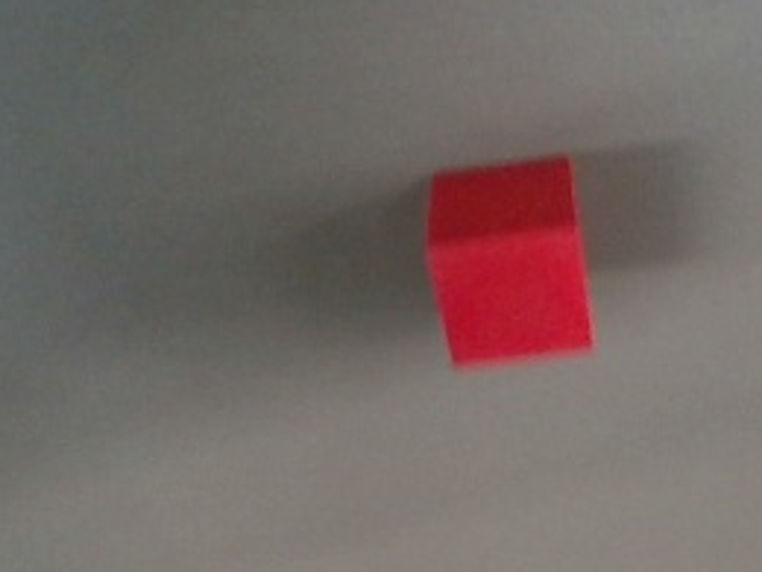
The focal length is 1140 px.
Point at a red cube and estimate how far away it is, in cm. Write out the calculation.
Pixel: (505, 224)
Endpoints: (494, 167), (518, 359)
Size in pixels = √((518 − 494)² + (359 − 167)²) = 193 px
True size ≈ 4.9 cm
Distance from the camera = focal length × true size ÷ size in pixels = 1140 × 4.9 ÷ 193 = 28.9 cm
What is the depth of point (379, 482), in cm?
35.6
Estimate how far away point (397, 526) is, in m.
0.369
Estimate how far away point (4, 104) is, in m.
0.272
